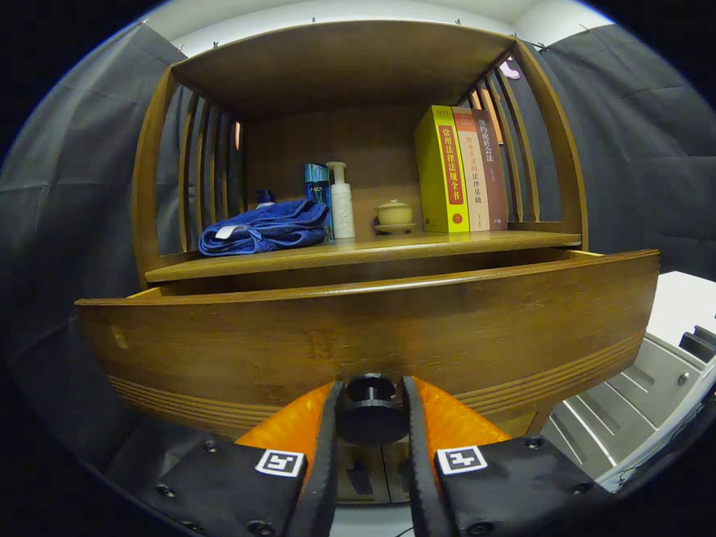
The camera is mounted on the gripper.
Of the pair the folded blue towel at (267, 228) and the small lidded cup at (395, 213), the one farther out is the small lidded cup.
From the viewpoint, the white pump bottle at (341, 202) is farther than the countertop at (367, 250) by approximately 0.285 meters.
Pixel (377, 148) appears at a camera distance of 0.571 meters.
The estimated distance from the white pump bottle at (341, 202) to the folded blue towel at (267, 228) is 0.238 meters.
From the viewpoint of this photo, pixel (248, 147) is 0.571 meters away.
Of pixel (155, 234) and pixel (432, 129), the one in front from the camera's view is pixel (155, 234).
Taking pixel (472, 116) as the reference, pixel (283, 132) is farther away by 0.174 meters.
